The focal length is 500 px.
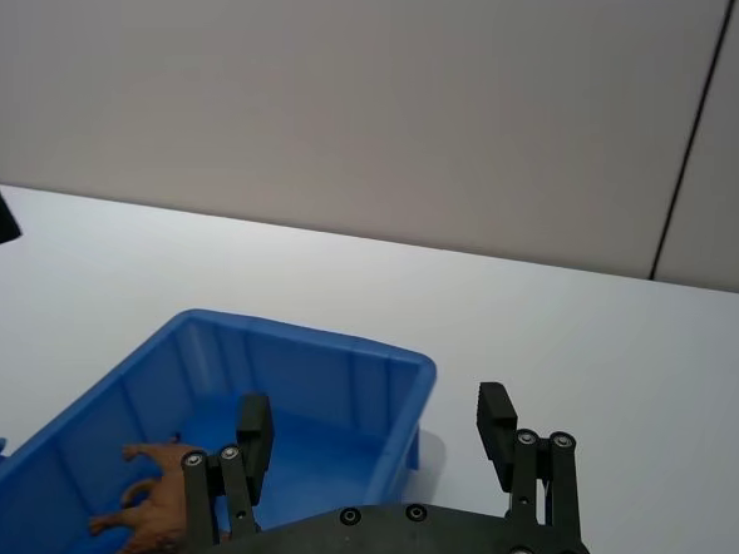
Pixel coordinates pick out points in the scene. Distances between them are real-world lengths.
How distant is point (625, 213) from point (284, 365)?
0.338 m

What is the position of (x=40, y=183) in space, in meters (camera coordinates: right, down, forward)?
(-0.505, -0.144, 0.743)

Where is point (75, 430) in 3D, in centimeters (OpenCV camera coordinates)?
(-15.6, 8.1, 25.7)

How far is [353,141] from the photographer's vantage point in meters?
0.517

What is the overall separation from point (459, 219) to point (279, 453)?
307 millimetres

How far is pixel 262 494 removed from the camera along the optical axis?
0.955 ft

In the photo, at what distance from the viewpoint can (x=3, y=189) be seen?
0.736 metres

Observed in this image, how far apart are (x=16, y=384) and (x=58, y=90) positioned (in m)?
0.426

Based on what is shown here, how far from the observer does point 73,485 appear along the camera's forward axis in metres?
0.258

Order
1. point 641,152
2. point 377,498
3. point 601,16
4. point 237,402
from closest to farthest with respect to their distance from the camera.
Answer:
1. point 377,498
2. point 237,402
3. point 601,16
4. point 641,152

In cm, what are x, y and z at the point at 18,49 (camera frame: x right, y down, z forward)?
(-45.2, -29.4, 62.2)

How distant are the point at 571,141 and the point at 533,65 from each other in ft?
0.241

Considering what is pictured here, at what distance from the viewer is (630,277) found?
1.566 ft

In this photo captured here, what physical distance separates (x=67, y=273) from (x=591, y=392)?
0.521 meters

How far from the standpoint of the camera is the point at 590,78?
40.9 centimetres

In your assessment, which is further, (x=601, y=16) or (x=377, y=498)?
(x=601, y=16)

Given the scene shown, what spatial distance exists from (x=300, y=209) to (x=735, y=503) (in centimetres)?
46.9

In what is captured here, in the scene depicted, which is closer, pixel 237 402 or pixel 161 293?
pixel 237 402

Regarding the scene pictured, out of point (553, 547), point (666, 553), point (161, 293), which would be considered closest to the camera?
point (553, 547)

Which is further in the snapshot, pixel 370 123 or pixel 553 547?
pixel 370 123

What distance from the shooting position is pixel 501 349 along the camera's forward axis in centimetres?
39.7

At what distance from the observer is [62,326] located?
1.478 feet

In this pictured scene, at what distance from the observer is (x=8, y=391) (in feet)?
1.258
